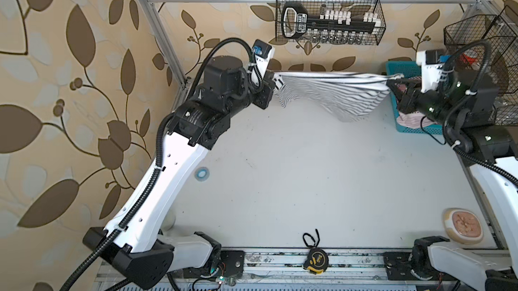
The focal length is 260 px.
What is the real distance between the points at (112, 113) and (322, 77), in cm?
65.8
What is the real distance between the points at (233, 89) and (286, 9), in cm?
44.1
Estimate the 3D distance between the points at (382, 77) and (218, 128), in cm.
42.8
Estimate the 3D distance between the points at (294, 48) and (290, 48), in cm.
1.9
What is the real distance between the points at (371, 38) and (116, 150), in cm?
90.9
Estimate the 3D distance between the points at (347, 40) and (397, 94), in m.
0.335
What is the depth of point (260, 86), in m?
0.534
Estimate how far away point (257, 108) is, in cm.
59.8
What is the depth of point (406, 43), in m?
1.107
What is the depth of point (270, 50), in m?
0.552
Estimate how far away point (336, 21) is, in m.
0.841
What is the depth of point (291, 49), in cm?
114.1
